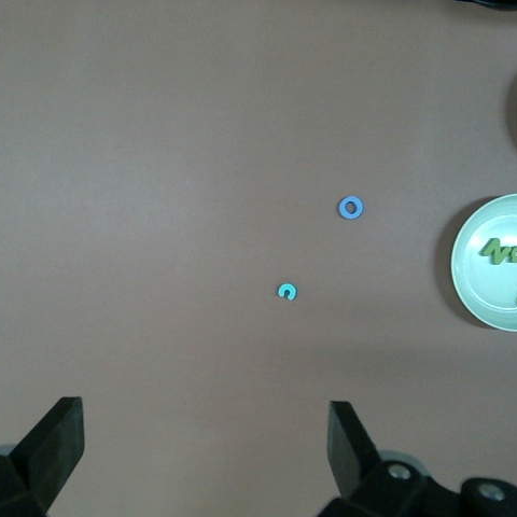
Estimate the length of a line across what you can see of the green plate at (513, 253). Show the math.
Physical size ≈ 19.6 cm
Edge pixels: (512, 195), (512, 331)
Apparent size = 331 − 195 = 136 px
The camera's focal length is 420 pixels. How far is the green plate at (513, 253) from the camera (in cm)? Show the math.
Distance from the camera = focal length × physical size ÷ apparent size = 420 × 19.6 ÷ 136 = 60.5 cm
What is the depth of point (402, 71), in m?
0.61
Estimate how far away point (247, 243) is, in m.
0.62
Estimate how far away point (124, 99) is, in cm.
61.6
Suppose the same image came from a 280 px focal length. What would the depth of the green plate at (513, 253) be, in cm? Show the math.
Distance from the camera = focal length × physical size ÷ apparent size = 280 × 19.6 ÷ 136 = 40.4 cm
